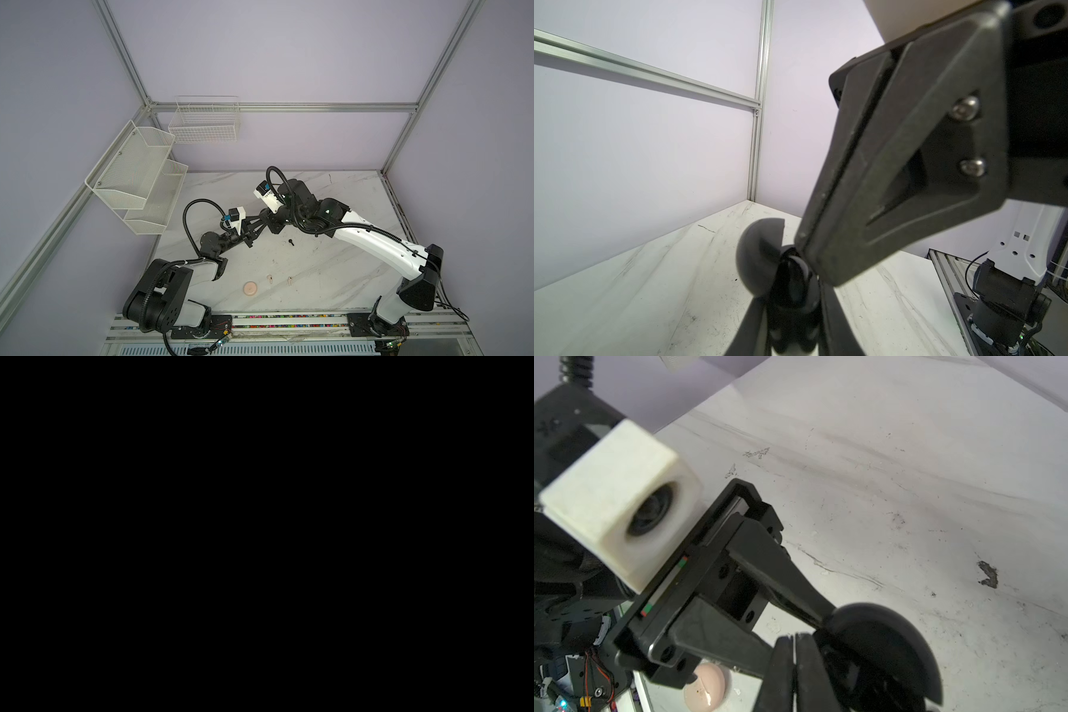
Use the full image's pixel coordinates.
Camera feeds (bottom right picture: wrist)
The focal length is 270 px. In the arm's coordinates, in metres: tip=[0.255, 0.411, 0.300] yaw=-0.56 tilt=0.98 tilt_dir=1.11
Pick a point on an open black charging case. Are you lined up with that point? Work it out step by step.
Open black charging case: at (886, 662)
Where the gripper would land if lowered vertically: (792, 650)
Error right in the image ≈ 0.033 m
Error up in the image ≈ -0.003 m
Image right, in the arm's axes = (cos(yaw), sin(yaw)) = (cos(-0.56), sin(-0.56)) = (0.847, -0.531)
Image up, in the arm's axes = (-sin(yaw), cos(yaw)) = (0.531, 0.847)
Move = error right × image right + error up × image up = 0.033 × (0.847, -0.531) + (-0.003) × (0.531, 0.847) = (0.026, -0.020) m
New position = tip + move = (0.255, 0.411) + (0.026, -0.020) = (0.281, 0.391) m
Distance to move = √(0.026² + (-0.020)²) = 0.033 m
Lined up (within 0.02 m)? 0.033 ≥ 0.02, so no
